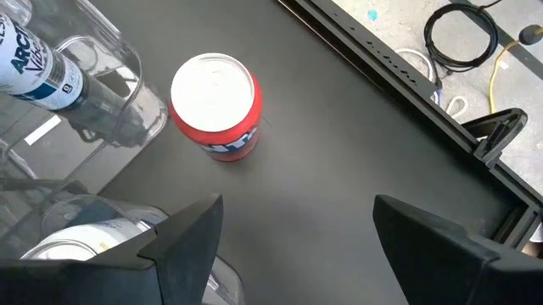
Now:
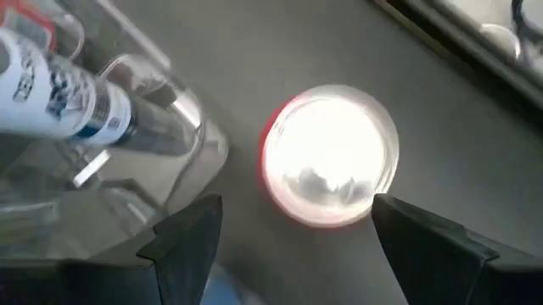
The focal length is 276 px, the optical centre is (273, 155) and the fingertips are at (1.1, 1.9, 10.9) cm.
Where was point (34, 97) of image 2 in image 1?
[1, 50]
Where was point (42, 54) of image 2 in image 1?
[10, 19]
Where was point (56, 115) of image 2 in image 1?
[18, 70]
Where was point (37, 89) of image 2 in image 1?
[5, 45]
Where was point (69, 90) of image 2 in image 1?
[31, 51]
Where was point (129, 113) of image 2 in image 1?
[81, 83]
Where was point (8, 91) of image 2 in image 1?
out of view
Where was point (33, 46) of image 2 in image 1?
[2, 11]
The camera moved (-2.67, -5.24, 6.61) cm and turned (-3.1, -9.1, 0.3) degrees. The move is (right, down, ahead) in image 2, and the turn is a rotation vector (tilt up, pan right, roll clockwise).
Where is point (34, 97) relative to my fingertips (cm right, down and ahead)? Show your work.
In image 1: (1, 50)
Lens distortion: small
Without the rotation = (1, 50) rotated by (3.1, 9.1, -0.3) degrees = (72, 48)
Parallax in y = 48 - 97 = -49 px
Pixels from centre = 48 - 155 = -107 px
Depth = (focal length * move down - pixels from centre * move ahead) / parallax = (276 * (-5.24) - (-107) * 6.61) / (-49) = (-1446.24 - (-707.27)) / (-49) = -738.97 / (-49) = 15.1 cm
Right of the camera ≈ -13.3 cm
Down from the camera ≈ -3.3 cm
From the fingertips = (right, down, depth) - fingertips = (-13.3, -3.3, 15.1) - (1.1, 1.9, 10.9) = (-14.4, -5.2, 4.2) cm
Is that point where the fingertips would close? no
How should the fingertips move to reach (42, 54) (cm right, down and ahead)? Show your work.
In image 1: (10, 19)
Lens distortion: small
Without the rotation = (10, 19) rotated by (3.1, 9.1, -0.3) degrees = (77, 19)
Parallax in x = 77 - 42 = 35 px
Pixels from centre = 77 - 273 = -196 px
Depth = (focal length * move right - pixels from centre * move ahead) / parallax = (276 * (-2.67) - (-196) * 6.61) / 35 = (-736.92 - (-1295.56)) / 35 = 558.64 / 35 = 16.0 cm
Right of the camera ≈ -13.5 cm
Down from the camera ≈ -6.0 cm
From the fingertips = (right, down, depth) - fingertips = (-13.5, -6.0, 16.0) - (1.1, 1.9, 10.9) = (-14.6, -7.9, 5.1) cm
Is that point where the fingertips would close? no
